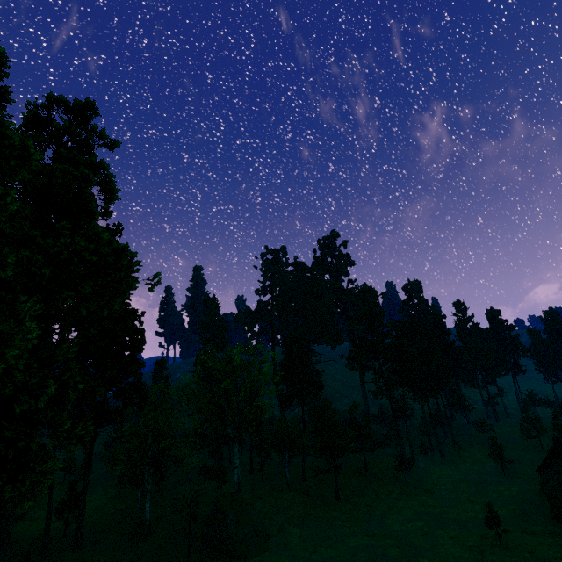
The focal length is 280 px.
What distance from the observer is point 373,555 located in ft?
96.6

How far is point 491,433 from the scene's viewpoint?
6788 cm

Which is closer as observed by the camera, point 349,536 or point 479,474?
point 349,536

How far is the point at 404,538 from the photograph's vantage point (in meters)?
31.9

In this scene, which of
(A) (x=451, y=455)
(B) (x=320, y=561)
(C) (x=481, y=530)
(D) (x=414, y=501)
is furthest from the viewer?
(A) (x=451, y=455)

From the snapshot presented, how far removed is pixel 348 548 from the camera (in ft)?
102

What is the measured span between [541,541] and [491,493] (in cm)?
1307

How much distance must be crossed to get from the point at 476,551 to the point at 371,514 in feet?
44.2

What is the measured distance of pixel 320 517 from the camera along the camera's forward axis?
3800cm

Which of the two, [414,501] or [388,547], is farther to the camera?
[414,501]

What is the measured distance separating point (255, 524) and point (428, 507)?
2423cm

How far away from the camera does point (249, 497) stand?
41438 mm

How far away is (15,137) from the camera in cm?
973

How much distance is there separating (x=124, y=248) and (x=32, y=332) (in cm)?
847

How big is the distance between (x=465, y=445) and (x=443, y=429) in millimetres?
7291

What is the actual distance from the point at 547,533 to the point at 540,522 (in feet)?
9.72

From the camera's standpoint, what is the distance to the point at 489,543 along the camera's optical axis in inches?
1166

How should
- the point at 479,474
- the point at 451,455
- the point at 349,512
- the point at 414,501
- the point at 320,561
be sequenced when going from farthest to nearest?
the point at 451,455 → the point at 479,474 → the point at 414,501 → the point at 349,512 → the point at 320,561

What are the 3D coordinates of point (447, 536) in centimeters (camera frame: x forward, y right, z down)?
(3170, 1877, 2878)

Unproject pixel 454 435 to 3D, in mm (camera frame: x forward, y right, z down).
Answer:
(70500, 43512, 38665)

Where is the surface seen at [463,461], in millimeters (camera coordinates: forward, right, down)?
(57125, 37042, 36685)

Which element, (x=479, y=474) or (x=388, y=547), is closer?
(x=388, y=547)

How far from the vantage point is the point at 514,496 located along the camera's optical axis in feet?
127
